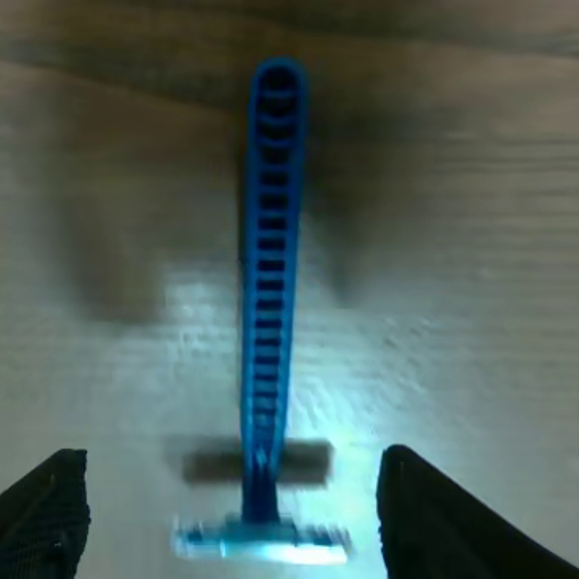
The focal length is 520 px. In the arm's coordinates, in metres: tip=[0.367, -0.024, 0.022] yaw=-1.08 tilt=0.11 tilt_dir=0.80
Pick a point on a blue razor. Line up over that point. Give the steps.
Blue razor: at (275, 275)
Where the gripper would land: (220, 388)
Offset right in the image ≈ 0.012 m
Offset up in the image ≈ 0.030 m
Image right, in the arm's axes = (cos(yaw), sin(yaw)) = (cos(-1.08), sin(-1.08)) = (0.471, -0.882)
Image up, in the arm's axes = (-sin(yaw), cos(yaw)) = (0.882, 0.471)
Move = offset right × image right + offset up × image up = 0.012 × (0.471, -0.882) + 0.030 × (0.882, 0.471) = (0.032, 0.004) m
New position = tip + move = (0.367, -0.024) + (0.032, 0.004) = (0.399, -0.020) m
Length of the move = √(0.032² + 0.004²) = 0.032 m
Lined up to begin with (within 0.02 m)? 0.032 ≥ 0.02, so no
